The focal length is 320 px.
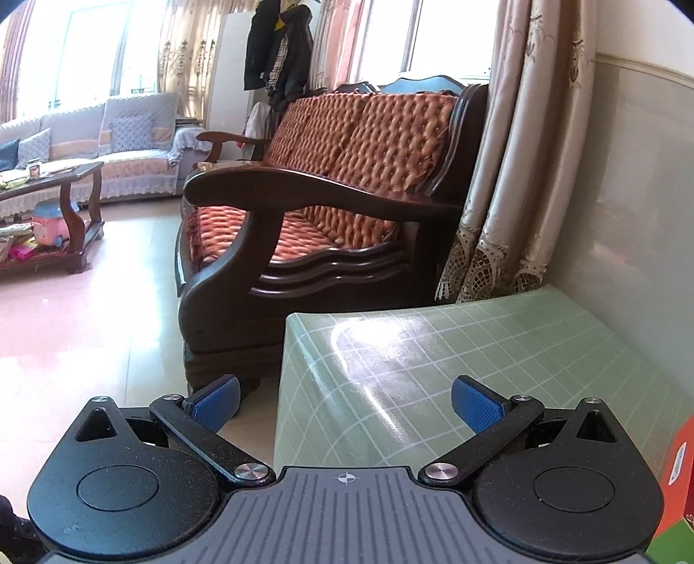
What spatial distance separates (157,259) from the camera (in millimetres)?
1224

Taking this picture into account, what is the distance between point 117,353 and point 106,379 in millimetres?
109

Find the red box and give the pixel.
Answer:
(681,477)

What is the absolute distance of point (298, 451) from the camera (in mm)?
281

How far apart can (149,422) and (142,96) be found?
287.2cm

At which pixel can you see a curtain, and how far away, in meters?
(512, 174), 0.498 meters

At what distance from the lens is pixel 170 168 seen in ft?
6.026

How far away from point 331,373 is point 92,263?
1.397 m

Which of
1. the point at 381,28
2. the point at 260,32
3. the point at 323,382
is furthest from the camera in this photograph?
the point at 260,32

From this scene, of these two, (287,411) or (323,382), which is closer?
(323,382)

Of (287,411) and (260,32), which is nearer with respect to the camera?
(287,411)

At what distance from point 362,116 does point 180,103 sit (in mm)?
2351

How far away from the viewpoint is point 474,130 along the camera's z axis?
0.599 m

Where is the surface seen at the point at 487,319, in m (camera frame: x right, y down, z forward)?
(0.174, 0.023, 0.371)

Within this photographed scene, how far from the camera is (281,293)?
59.5 centimetres

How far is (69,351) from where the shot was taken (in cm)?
67.8

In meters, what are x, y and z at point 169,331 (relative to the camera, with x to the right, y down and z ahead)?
(-0.531, 0.094, 0.871)

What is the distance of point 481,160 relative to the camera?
1.766 ft

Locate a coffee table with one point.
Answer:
[67,214]

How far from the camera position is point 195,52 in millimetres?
2079
